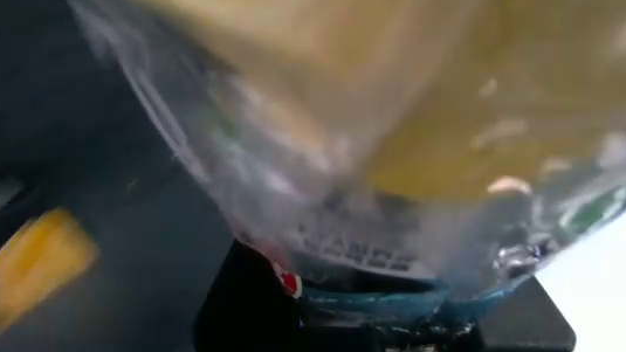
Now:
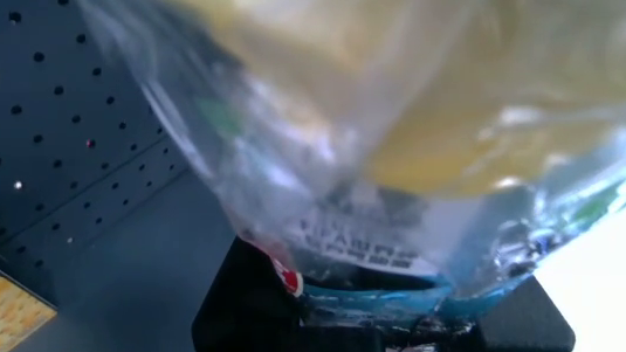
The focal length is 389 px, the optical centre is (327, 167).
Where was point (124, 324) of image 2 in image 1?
[155, 267]
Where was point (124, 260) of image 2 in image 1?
[156, 216]
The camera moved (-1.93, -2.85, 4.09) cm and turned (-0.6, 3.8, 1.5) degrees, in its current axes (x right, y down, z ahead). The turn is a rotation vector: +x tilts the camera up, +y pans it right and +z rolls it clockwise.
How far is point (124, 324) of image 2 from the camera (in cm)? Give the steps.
In image 1: (155, 267)
Lens distortion: small
Corrected for the turn = (155, 267) rotated by (0.6, -3.8, -1.5) degrees = (126, 271)
Parallax in y = 271 - 324 = -53 px
Pixels from centre = 271 - 167 = 104 px
Depth = (focal length · move down - pixels from centre · move ahead) / parallax = (389 · (-2.85) - 104 · 4.09) / (-53) = (-1108.65 - 425.36) / (-53) = -1534.01 / (-53) = 28.9 cm
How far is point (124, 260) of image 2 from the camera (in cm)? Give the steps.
In image 1: (156, 216)
Lens distortion: small
Corrected for the turn = (156, 216) rotated by (0.6, -3.8, -1.5) degrees = (126, 218)
Parallax in y = 218 - 260 = -42 px
Pixels from centre = 218 - 167 = 51 px
Depth = (focal length · move down - pixels from centre · move ahead) / parallax = (389 · (-2.85) - 51 · 4.09) / (-42) = (-1108.65 - 208.59) / (-42) = -1317.24 / (-42) = 31.4 cm
